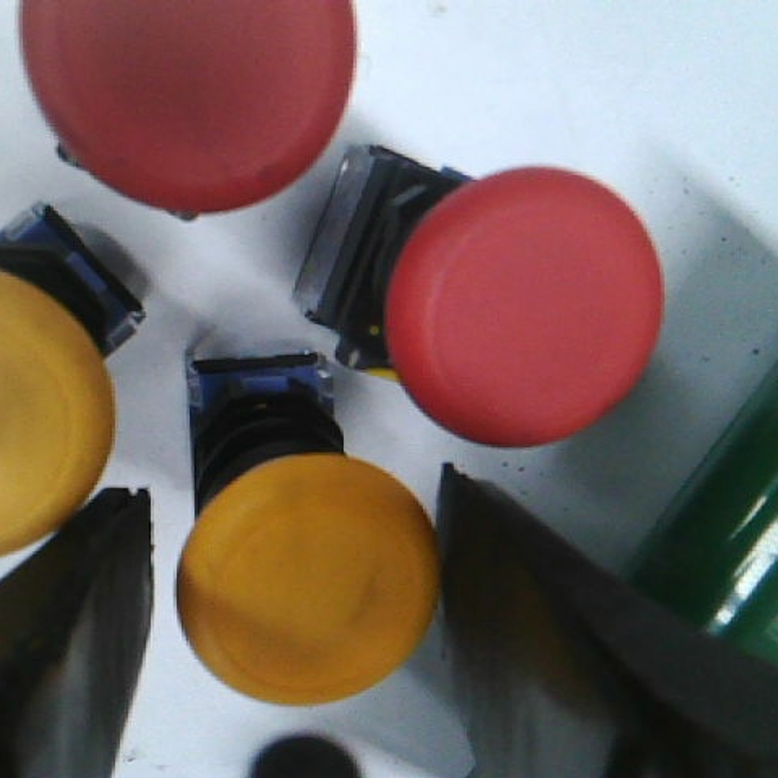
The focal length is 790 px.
> To turn away from the red button @ [524, 307], should the wrist camera pan left or right?
1: left 2: right
1
> Suppose the image is cut in two down the middle and only the right piece is saved. Is the red button @ [524, 307] in the saved piece?
1: no 2: yes
2
